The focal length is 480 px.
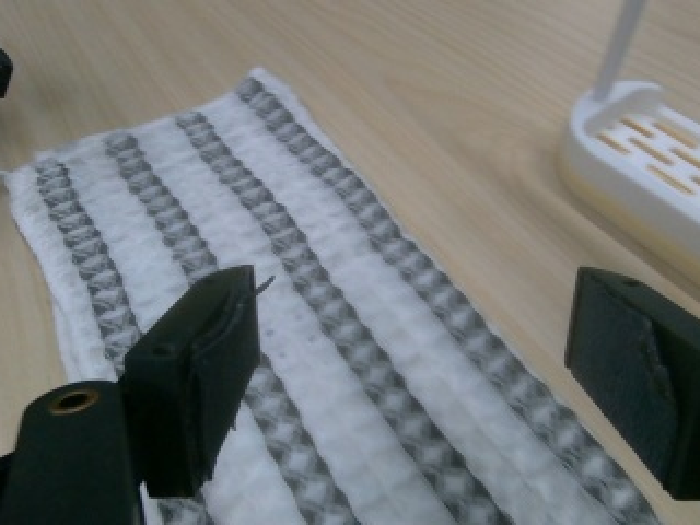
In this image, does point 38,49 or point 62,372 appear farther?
point 38,49

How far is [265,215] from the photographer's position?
0.702ft

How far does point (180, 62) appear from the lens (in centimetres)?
28.8

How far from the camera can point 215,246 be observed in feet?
0.674

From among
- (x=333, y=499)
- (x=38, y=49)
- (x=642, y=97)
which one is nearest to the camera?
(x=333, y=499)

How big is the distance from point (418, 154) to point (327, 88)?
7.3cm

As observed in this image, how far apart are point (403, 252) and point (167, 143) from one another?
0.451 ft

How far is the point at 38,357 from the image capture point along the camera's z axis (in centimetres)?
18.2

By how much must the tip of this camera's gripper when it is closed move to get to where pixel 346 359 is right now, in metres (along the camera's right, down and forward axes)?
(-0.014, 0.029, 0.060)

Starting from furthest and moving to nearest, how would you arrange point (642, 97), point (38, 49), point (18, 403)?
point (38, 49)
point (642, 97)
point (18, 403)

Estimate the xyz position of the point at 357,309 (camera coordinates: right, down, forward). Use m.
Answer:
(0.003, 0.018, 0.183)

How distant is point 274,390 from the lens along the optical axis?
0.549ft

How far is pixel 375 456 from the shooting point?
0.152 m

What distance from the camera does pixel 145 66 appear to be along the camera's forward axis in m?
0.289

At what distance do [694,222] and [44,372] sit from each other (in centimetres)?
24.4

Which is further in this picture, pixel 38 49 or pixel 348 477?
pixel 38 49

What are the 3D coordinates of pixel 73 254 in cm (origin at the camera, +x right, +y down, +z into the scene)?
(-11.9, -0.3, 20.8)

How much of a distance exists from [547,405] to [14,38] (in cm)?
37.9

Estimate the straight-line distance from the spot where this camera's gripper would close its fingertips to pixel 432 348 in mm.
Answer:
67

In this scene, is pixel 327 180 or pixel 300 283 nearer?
pixel 300 283

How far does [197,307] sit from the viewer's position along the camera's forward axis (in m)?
0.080

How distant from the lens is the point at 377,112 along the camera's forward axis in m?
0.250

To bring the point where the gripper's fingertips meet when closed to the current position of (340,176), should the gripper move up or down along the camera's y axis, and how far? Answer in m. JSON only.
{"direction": "up", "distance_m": 0.047}

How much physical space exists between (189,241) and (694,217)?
0.654 feet

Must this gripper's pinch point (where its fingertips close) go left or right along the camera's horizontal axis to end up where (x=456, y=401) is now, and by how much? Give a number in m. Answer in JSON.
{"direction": "right", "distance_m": 0.023}

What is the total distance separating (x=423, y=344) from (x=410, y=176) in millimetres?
86

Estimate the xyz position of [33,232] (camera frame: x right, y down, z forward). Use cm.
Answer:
(-14.1, -1.3, 21.6)
